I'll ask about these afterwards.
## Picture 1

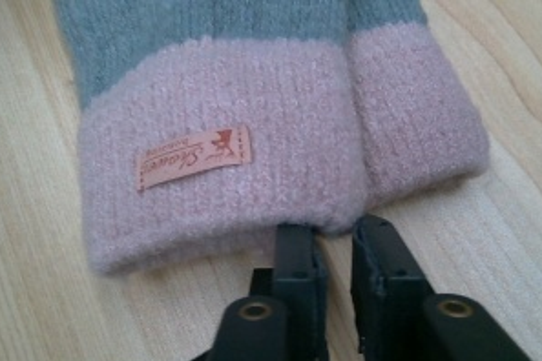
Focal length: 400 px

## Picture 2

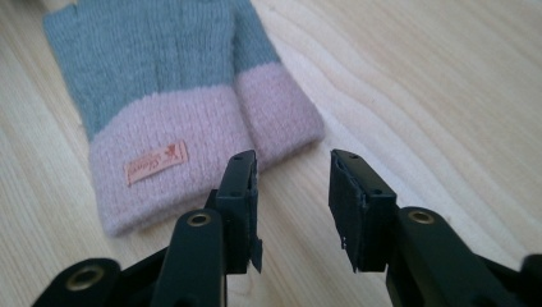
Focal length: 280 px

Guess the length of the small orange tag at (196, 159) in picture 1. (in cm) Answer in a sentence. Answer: Based on the photo, the length of the small orange tag at (196, 159) in picture 1 is estimated at 2.7 cm.
